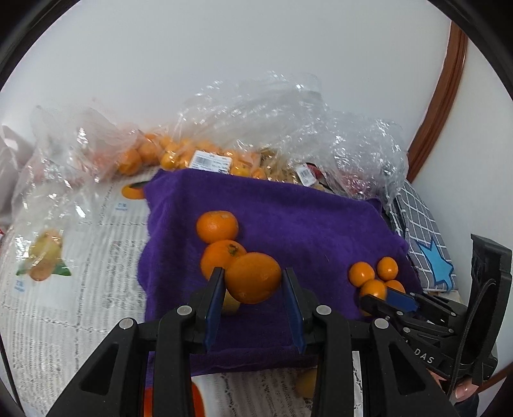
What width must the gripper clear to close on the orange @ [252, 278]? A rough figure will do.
About 0.03 m across.
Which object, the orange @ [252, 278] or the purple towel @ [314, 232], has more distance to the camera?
The purple towel lies farther out.
